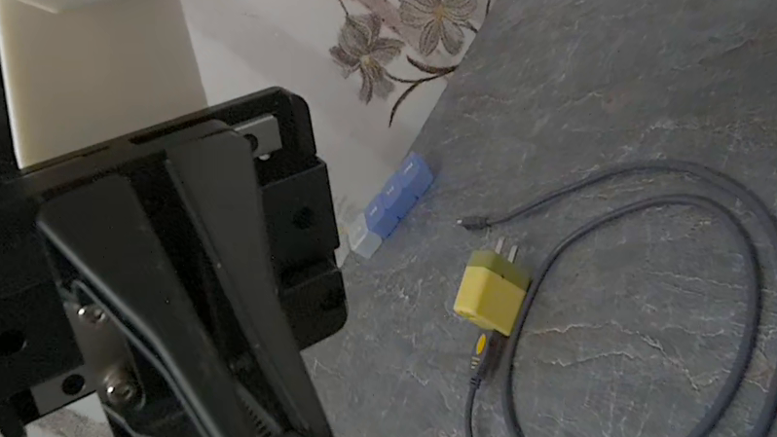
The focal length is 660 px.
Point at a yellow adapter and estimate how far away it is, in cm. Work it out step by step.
Pixel: (489, 300)
Opposite edges: (479, 326), (508, 248)
Size in pixels = sqrt((508 - 479)**2 + (326 - 248)**2) = 83 px
Actual size ~ 5.6 cm
Distance = focal length * actual size / size in pixels = 660 * 5.6 / 83 = 44.5 cm
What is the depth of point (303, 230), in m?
0.186
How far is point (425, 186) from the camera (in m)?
0.683
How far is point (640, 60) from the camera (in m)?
0.502
